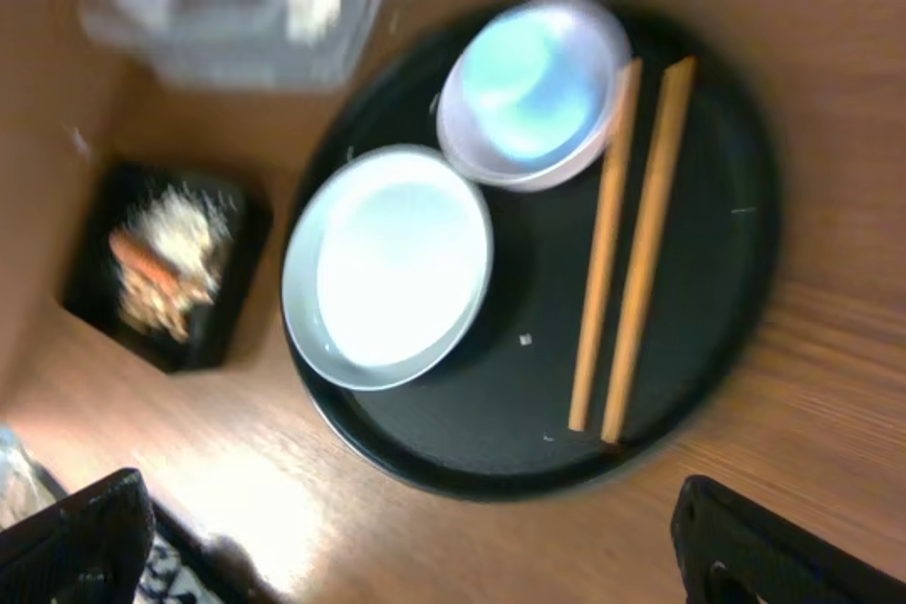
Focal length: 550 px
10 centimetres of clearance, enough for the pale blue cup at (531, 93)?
yes

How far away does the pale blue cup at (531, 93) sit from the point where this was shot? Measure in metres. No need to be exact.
roughly 0.35 metres

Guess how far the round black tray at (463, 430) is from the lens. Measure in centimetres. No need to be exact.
roughly 38 centimetres

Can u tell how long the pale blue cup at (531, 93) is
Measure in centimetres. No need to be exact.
roughly 10 centimetres

